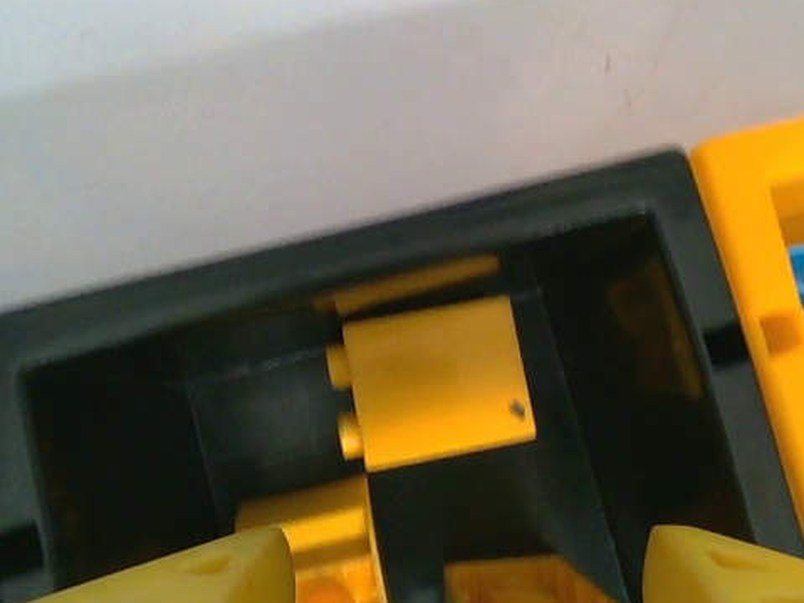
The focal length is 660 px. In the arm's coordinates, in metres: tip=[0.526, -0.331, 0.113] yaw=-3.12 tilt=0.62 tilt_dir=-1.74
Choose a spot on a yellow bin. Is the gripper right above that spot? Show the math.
Yellow bin: pixel (779, 187)
Where the gripper would land: (426, 500)
Error right in the image ≈ 0.057 m
Error up in the image ≈ 0.060 m
Image right, in the arm's axes = (cos(yaw), sin(yaw)) = (cos(-3.12), sin(-3.12)) = (-1.000, -0.022)
Image up, in the arm's axes = (-sin(yaw), cos(yaw)) = (0.022, -1.000)
Move = error right × image right + error up × image up = 0.057 × (-1.000, -0.022) + 0.060 × (0.022, -1.000) = (-0.056, -0.061) m
Goal = tip + move = (0.526, -0.331) + (-0.056, -0.061) = (0.470, -0.392) m
Distance to move = √((-0.056)² + (-0.061)²) = 0.083 m
Lined up (within 0.02 m)? 0.083 ≥ 0.02, so no
